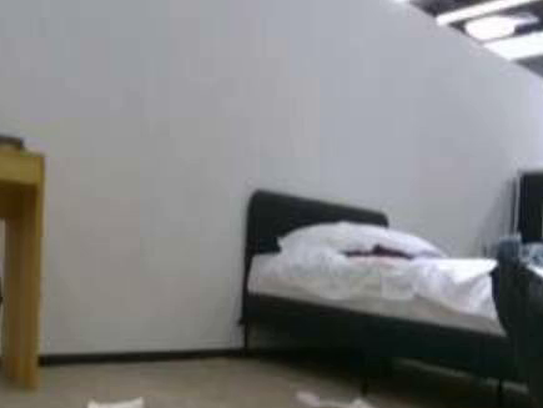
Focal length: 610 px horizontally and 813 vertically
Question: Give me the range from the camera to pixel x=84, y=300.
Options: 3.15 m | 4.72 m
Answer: 3.15 m

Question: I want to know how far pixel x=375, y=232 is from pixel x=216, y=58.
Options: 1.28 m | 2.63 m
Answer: 1.28 m

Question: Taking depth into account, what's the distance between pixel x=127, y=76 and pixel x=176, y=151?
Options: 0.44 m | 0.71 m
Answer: 0.44 m

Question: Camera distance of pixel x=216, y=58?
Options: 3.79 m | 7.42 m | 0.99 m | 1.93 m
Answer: 3.79 m

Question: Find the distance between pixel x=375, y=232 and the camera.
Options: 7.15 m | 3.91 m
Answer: 3.91 m

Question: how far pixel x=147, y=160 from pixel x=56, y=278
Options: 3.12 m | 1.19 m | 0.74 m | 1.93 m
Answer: 0.74 m

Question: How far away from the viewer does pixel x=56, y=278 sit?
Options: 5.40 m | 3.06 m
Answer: 3.06 m

